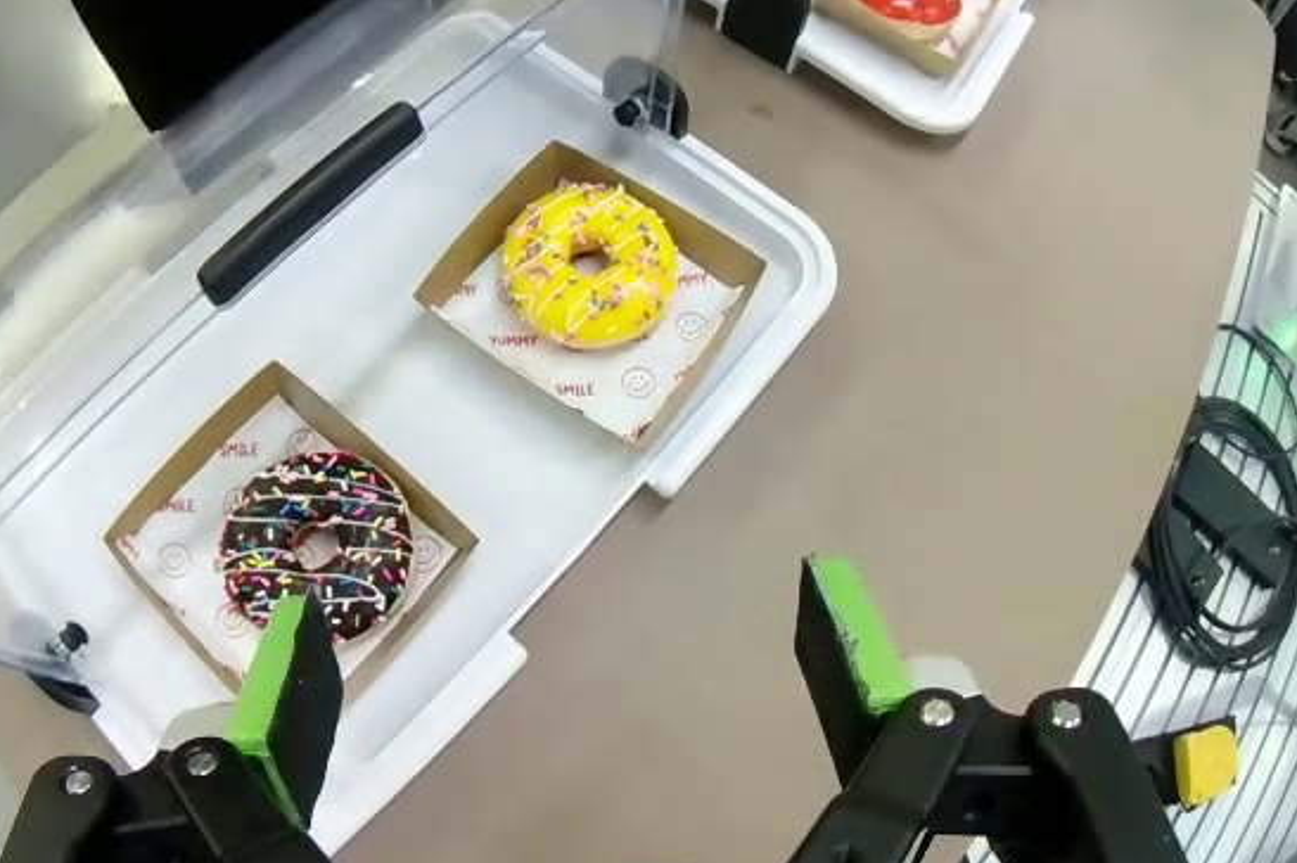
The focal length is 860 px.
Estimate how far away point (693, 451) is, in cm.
41.1
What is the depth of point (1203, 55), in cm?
59.3
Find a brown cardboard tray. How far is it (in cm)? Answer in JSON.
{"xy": [273, 380], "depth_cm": 43.0}
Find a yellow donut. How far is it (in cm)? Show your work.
Position in the image: (579, 309)
Endpoints: (503, 266), (676, 266)
Span in the image = 676 - 503 = 173 px
True span ≈ 9.1 cm
Depth = focal length · true span / span in the image = 860 · 9.1 / 173 = 45.2 cm
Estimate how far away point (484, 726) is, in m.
0.380
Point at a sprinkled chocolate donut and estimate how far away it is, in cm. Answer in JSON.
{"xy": [333, 491], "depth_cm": 38.4}
